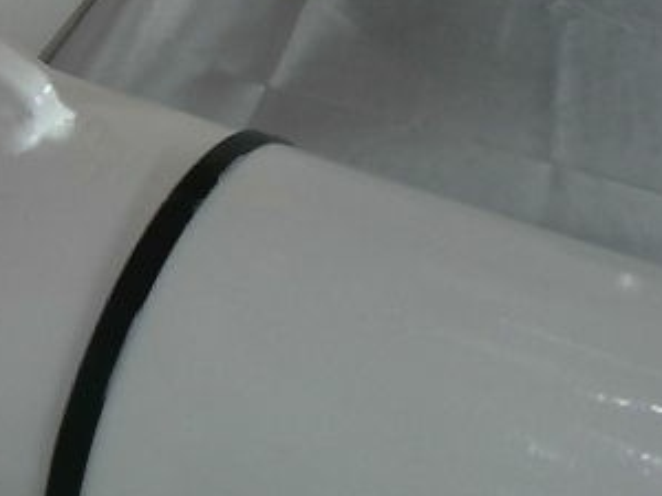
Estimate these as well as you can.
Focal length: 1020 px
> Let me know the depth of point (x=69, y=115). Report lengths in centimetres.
~23.0 cm
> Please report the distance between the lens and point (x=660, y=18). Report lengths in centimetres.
~78.0 cm
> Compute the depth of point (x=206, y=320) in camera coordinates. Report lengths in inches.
~8.0 in
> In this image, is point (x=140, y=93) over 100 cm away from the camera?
no
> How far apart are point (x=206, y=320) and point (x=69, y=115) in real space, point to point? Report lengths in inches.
~2.5 in
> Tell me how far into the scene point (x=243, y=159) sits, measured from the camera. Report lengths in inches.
~9.1 in
